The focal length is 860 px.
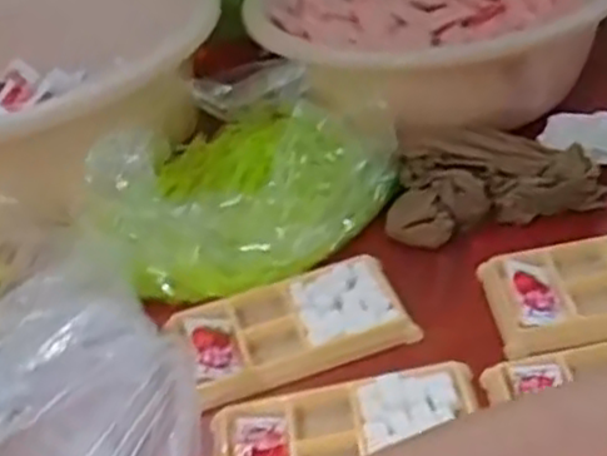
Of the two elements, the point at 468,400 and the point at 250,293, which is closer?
the point at 468,400

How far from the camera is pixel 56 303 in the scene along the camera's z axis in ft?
1.523

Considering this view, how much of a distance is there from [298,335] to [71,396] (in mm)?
128

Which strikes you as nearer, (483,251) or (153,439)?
(153,439)

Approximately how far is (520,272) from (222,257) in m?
0.181

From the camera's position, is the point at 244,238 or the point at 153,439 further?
the point at 244,238

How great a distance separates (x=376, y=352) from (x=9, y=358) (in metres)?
0.191

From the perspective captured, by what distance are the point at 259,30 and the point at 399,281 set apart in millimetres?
230

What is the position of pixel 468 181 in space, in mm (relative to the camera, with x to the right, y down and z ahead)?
(107, -30, 549)

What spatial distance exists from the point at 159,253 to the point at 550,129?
286 mm

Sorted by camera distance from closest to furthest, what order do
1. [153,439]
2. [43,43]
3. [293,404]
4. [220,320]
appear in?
[153,439] → [293,404] → [220,320] → [43,43]

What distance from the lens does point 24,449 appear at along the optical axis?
1.459 ft

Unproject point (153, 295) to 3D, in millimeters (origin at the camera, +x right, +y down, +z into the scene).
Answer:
(-92, 42, 537)

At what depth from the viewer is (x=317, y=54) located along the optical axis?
22.75 inches

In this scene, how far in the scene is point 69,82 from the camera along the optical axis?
773mm

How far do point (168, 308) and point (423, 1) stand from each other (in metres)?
0.361

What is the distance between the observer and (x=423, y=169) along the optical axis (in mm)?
570

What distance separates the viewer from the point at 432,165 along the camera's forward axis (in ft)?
1.859

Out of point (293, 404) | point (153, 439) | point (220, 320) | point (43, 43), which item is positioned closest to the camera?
point (153, 439)

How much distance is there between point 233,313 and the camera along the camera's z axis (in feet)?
1.703

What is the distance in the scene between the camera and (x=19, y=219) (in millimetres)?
556

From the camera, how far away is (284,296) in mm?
518

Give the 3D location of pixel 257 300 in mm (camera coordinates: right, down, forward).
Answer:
(-28, 44, 523)
